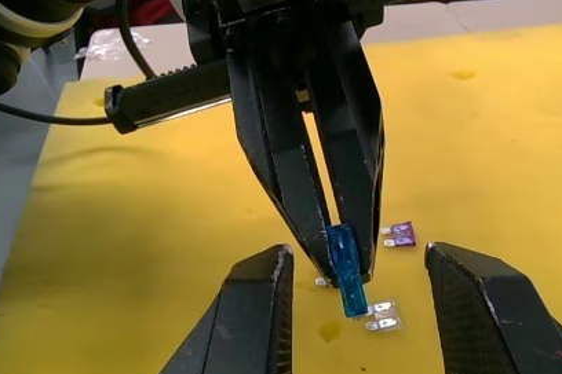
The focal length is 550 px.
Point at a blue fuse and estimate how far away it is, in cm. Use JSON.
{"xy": [342, 242], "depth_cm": 11.0}
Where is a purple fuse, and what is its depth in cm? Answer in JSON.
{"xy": [402, 238], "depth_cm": 32.7}
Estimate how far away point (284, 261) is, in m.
0.092
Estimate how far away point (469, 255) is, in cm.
9.3
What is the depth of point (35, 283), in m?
0.313
